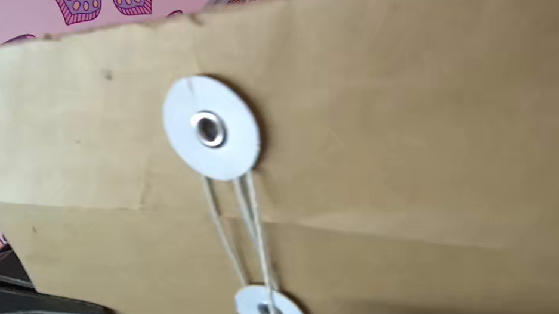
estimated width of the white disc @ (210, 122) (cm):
2.5
